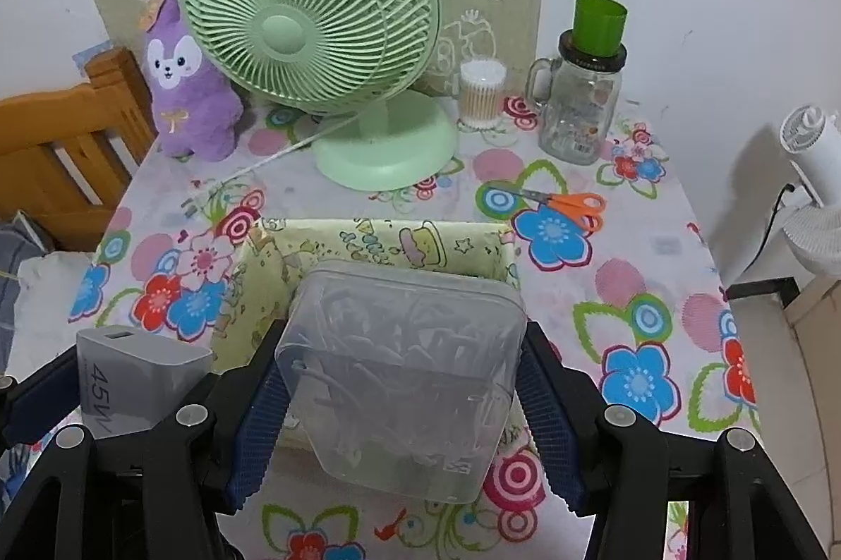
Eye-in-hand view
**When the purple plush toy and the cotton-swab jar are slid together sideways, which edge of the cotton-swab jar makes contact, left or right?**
left

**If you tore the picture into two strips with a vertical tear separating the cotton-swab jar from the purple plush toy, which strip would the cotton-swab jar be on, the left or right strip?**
right

